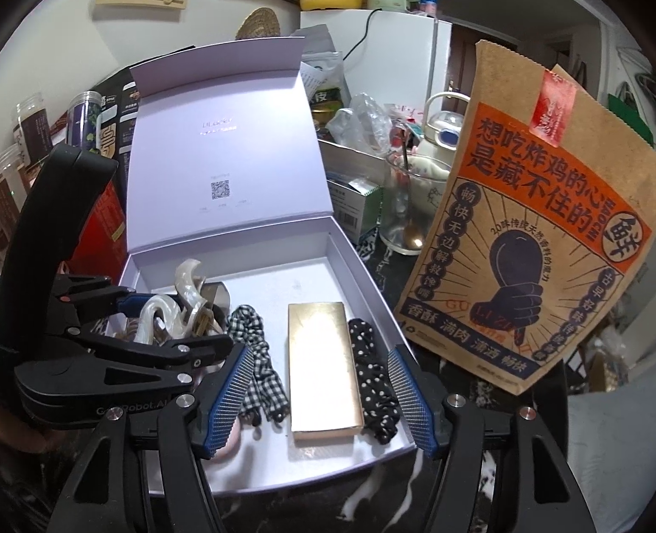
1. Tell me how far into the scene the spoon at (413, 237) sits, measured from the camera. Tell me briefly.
Approximately 31.4 cm.
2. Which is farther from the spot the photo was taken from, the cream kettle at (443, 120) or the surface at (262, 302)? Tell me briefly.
The cream kettle at (443, 120) is farther.
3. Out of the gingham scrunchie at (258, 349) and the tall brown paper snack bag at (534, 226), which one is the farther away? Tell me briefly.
Farther: the gingham scrunchie
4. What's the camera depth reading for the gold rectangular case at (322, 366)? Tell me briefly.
I'd estimate 16.4 cm.
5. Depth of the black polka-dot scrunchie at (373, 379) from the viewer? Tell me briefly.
It's 17.3 cm away.
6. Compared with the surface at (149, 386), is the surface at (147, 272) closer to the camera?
no
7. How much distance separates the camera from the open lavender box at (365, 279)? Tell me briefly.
About 21.0 cm from the camera.
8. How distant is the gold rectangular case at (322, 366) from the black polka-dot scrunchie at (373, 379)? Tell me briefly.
Estimated: 4.0 cm.
